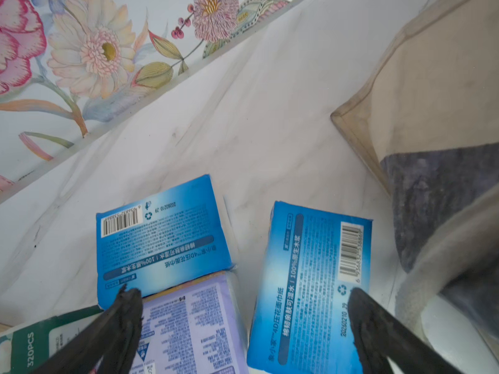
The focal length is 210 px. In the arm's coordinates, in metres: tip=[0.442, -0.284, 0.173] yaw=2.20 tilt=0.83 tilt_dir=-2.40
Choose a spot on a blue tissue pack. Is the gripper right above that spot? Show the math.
Blue tissue pack: at (162, 243)
Going straight down, the gripper lands at: (259, 283)
Error right in the picture ≈ -0.093 m
Error up in the picture ≈ 0.033 m
Picture right, in the arm's axes = (cos(yaw), sin(yaw)) = (cos(2.20), sin(2.20)) = (-0.589, 0.808)
Picture up, in the arm's axes = (-sin(yaw), cos(yaw)) = (-0.808, -0.589)
Move = error right × picture right + error up × picture up = -0.093 × (-0.589, 0.808) + 0.033 × (-0.808, -0.589) = (0.028, -0.095) m
Goal = tip + move = (0.442, -0.284) + (0.028, -0.095) = (0.470, -0.379) m
Length of the move = √(0.028² + (-0.095)²) = 0.099 m
Lined up (within 0.02 m)? 0.099 ≥ 0.02, so no
